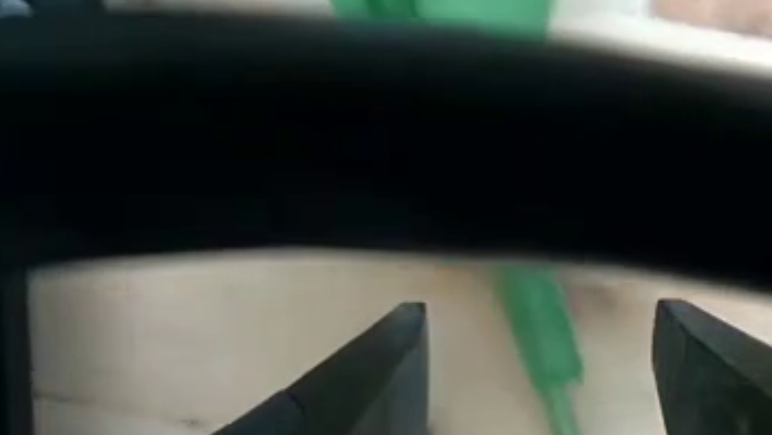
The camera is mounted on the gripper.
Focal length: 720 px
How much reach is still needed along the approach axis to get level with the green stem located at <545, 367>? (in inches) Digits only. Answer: 0.7
